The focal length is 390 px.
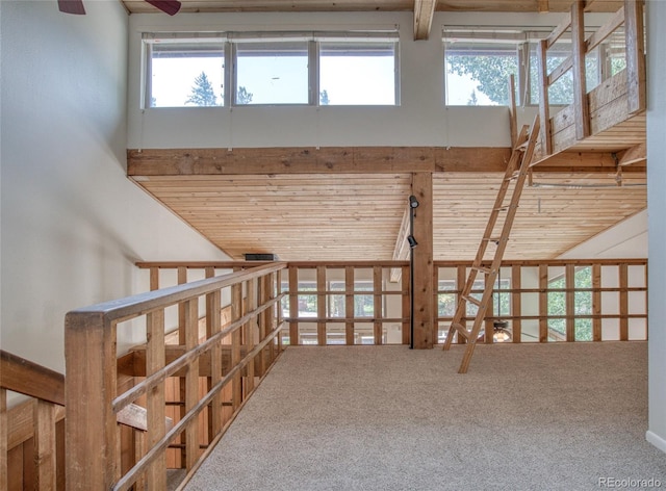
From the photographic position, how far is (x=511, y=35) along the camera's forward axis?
4016mm

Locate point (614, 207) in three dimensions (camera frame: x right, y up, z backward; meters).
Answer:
(3.46, 0.47, -4.82)

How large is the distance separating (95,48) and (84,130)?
2.64 ft

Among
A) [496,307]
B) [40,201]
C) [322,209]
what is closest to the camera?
[40,201]

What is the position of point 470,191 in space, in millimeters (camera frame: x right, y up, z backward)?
(1556, 605, -4430)

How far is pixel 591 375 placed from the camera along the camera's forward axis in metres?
2.84

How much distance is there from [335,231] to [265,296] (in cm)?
252

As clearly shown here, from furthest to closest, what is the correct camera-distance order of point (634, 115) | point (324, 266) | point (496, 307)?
point (496, 307) > point (324, 266) > point (634, 115)

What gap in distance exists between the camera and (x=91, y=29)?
139 inches

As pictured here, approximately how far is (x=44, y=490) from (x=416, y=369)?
2.42 m

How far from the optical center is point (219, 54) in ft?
13.5

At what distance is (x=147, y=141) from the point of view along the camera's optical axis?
13.3 ft

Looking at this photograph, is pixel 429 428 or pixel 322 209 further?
pixel 322 209

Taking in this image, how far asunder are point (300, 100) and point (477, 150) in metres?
1.87

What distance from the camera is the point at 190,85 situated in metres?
4.09

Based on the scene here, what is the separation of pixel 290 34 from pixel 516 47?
2.34m

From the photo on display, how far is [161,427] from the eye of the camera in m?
1.48

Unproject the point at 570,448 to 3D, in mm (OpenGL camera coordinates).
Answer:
(1105, -946, -1824)

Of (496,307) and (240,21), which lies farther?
(496,307)

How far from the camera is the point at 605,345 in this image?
3.61 metres

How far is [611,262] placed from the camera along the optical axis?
3881 millimetres

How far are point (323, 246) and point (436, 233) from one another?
1.71 metres

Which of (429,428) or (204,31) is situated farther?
(204,31)
